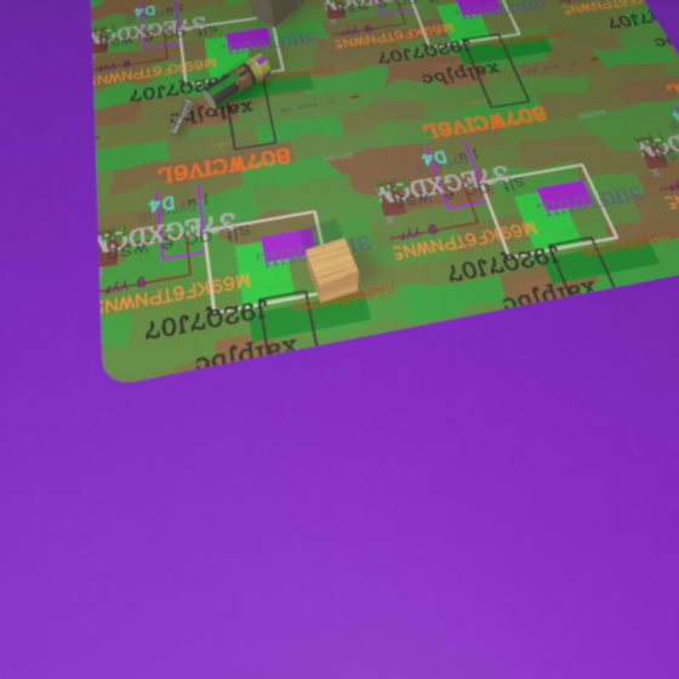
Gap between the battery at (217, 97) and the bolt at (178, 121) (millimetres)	9 mm
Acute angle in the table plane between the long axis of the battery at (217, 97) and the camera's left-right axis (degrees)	44°
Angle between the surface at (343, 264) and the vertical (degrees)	90°
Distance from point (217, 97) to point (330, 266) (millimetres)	158 mm
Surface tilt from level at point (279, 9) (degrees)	90°
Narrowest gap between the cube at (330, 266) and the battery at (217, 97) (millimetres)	139 mm
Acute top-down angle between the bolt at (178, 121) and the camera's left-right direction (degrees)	72°
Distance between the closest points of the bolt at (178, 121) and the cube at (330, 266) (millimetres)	137 mm
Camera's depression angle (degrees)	71°
